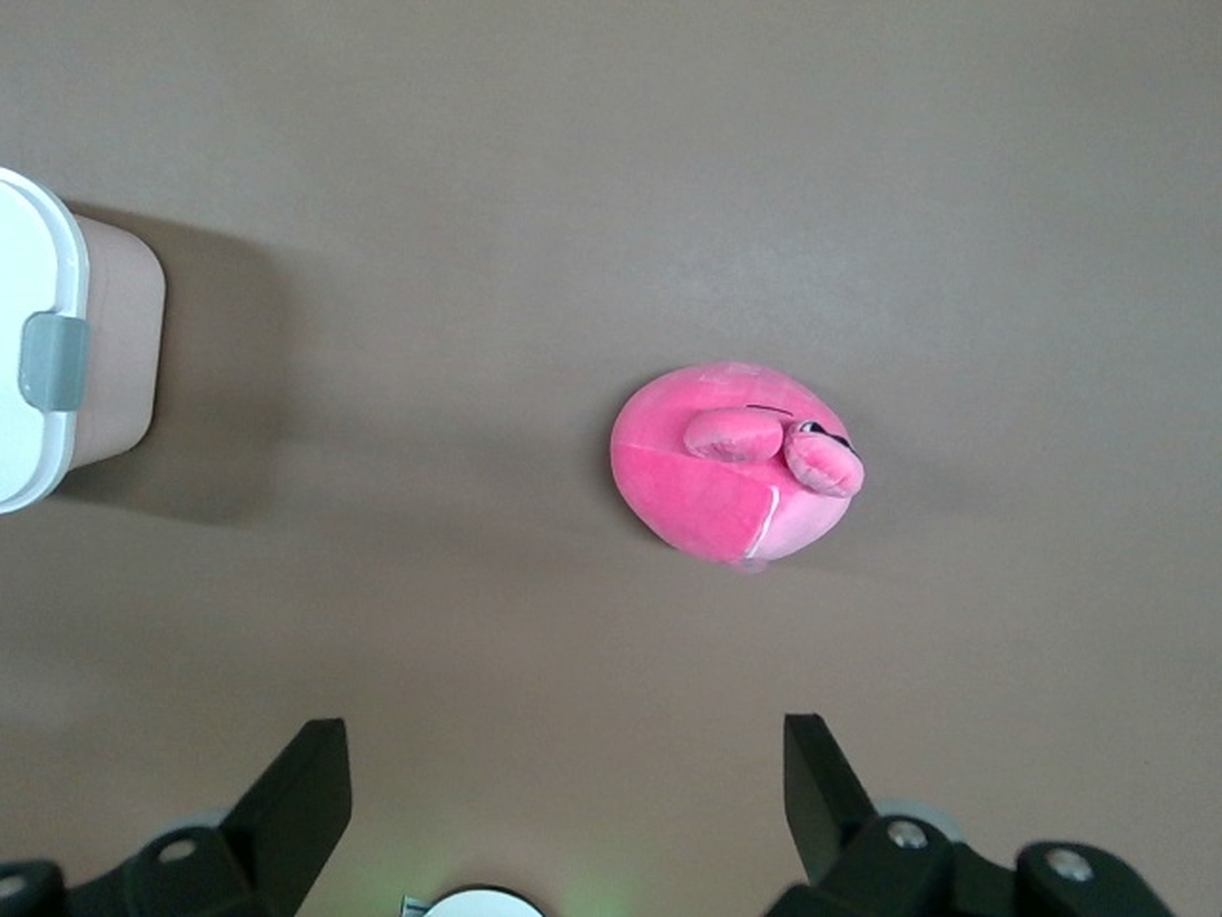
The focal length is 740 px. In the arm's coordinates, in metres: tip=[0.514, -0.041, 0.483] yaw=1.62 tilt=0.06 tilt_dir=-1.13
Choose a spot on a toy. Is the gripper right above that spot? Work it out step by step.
Toy: pixel (722, 467)
Where the gripper would land: (626, 467)
Offset right in the image ≈ 0.066 m
Offset up in the image ≈ 0.008 m
Image right, in the arm's axes = (cos(yaw), sin(yaw)) = (cos(1.62), sin(1.62)) = (-0.049, 0.999)
Image up, in the arm's axes = (-sin(yaw), cos(yaw)) = (-0.999, -0.049)
Move = offset right × image right + offset up × image up = 0.066 × (-0.049, 0.999) + 0.008 × (-0.999, -0.049) = (-0.011, 0.066) m
Goal = tip + move = (0.514, -0.041) + (-0.011, 0.066) = (0.503, 0.025) m
Distance to move = √((-0.011)² + 0.066²) = 0.067 m
Lined up (within 0.02 m)? 0.067 ≥ 0.02, so no
